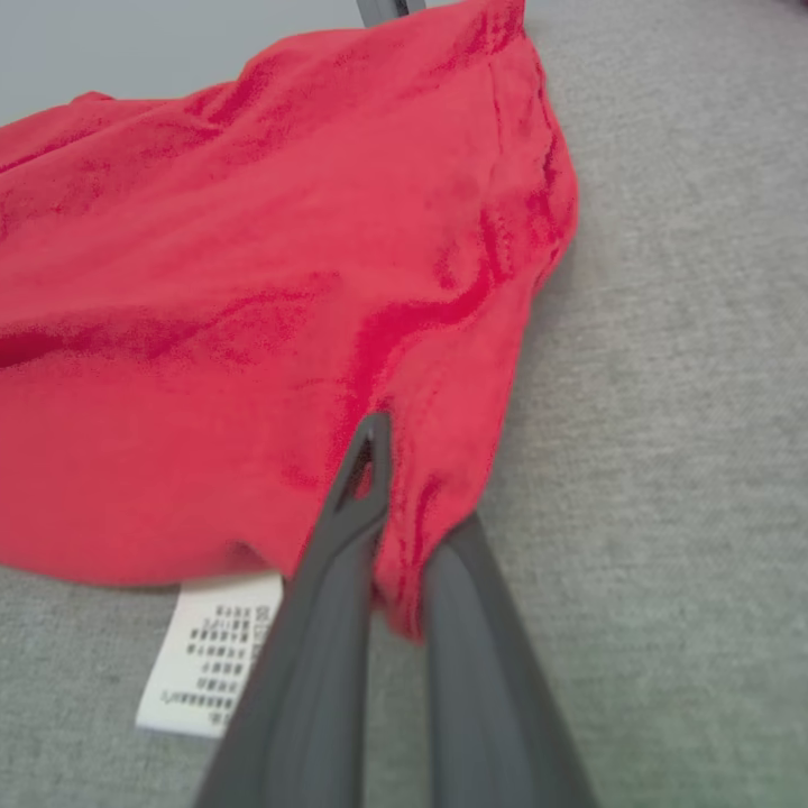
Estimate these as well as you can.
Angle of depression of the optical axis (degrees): 51
